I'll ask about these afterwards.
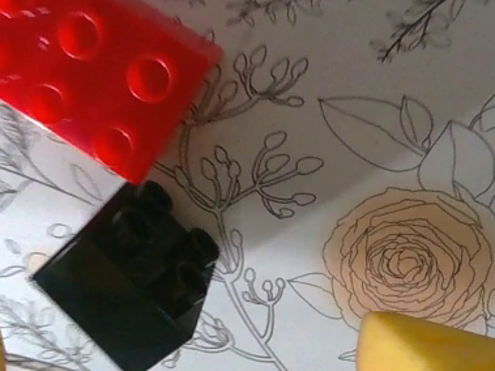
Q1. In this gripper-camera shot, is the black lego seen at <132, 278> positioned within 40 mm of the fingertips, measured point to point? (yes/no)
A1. yes

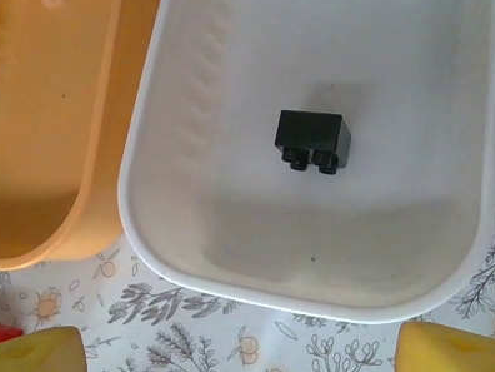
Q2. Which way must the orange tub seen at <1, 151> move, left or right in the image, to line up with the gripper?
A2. right

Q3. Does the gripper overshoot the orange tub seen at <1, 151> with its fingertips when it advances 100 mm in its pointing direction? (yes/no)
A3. no

